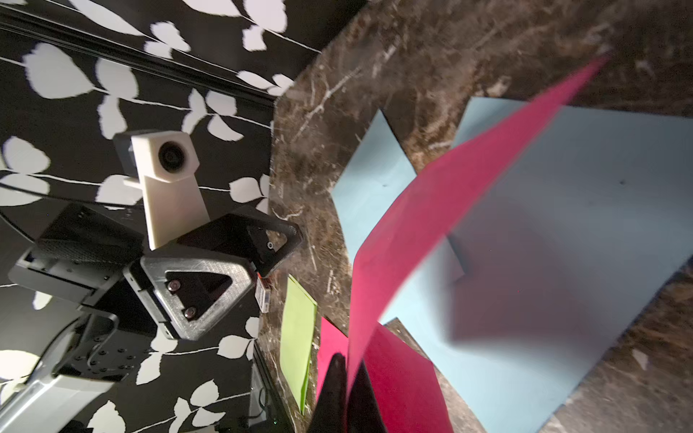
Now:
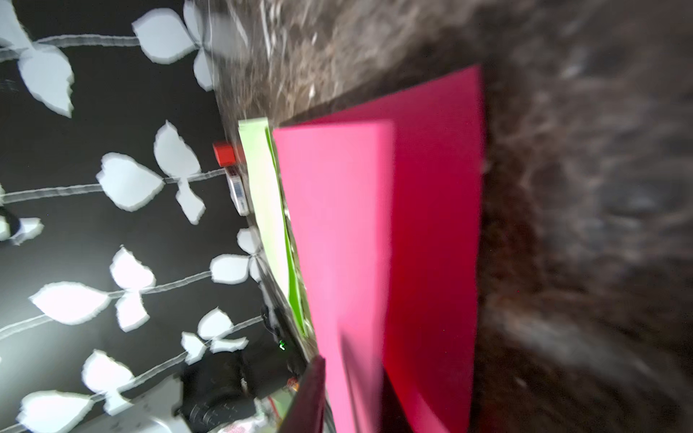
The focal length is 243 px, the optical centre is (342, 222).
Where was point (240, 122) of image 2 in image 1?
[291, 278]
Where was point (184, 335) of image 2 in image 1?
[179, 400]
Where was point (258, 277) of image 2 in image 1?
[251, 357]
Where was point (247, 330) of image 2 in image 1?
[228, 405]
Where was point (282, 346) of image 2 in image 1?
[274, 422]
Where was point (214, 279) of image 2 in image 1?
[219, 353]
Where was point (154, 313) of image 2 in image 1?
[165, 372]
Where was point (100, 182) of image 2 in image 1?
hidden
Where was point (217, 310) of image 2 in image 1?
[211, 382]
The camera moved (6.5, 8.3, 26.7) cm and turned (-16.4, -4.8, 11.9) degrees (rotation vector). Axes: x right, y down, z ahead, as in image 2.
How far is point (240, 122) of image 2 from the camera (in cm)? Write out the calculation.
Same point in image 1: (291, 278)
Lens distortion: small, but non-square pixels can throw off triangulation
Depth ≈ 29.0 cm
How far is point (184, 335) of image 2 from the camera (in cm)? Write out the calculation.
Same point in image 1: (179, 400)
Lens distortion: small, but non-square pixels can throw off triangulation
Depth ≈ 60.0 cm
